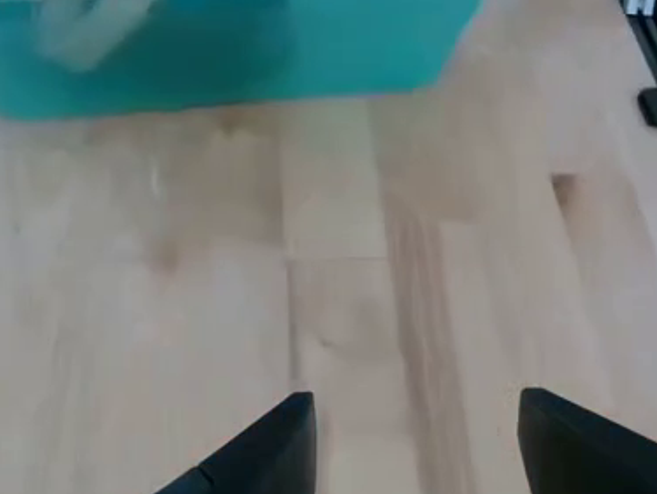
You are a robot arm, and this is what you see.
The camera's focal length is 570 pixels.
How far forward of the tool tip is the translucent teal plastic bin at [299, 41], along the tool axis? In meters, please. About 0.201 m, forward only.
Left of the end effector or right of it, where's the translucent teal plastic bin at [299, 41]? That's left.
